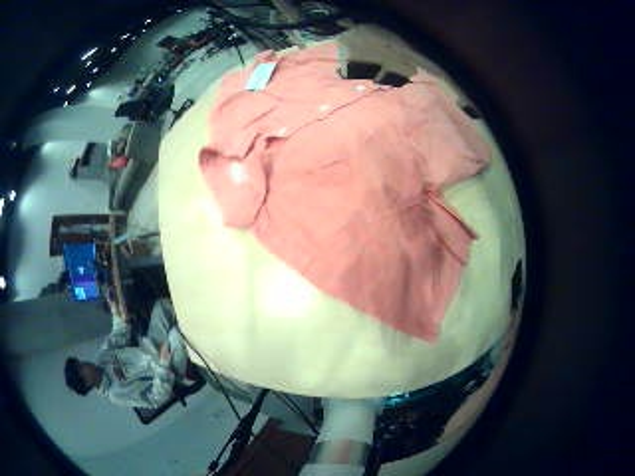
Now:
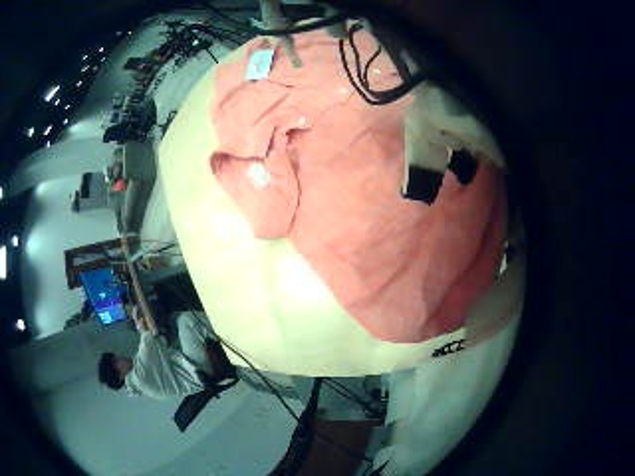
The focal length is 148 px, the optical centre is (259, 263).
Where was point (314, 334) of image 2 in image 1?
[262, 349]
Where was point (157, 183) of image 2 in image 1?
[156, 167]
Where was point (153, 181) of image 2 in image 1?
[152, 164]
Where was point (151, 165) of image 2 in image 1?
[154, 148]
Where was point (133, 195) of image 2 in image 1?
[131, 174]
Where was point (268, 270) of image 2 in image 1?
[231, 285]
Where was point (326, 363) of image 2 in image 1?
[271, 377]
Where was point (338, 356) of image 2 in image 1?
[281, 372]
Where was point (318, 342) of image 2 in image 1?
[265, 356]
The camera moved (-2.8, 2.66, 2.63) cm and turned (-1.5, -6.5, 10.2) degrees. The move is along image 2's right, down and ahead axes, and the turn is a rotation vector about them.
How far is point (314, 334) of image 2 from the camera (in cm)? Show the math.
Same point in image 1: (262, 349)
Lens distortion: too large to triangulate
Depth by eye ≈ 21.3 cm
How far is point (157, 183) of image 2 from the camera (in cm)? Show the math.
Same point in image 1: (156, 167)
Lens distortion: too large to triangulate
Depth by eye ≈ 210.2 cm
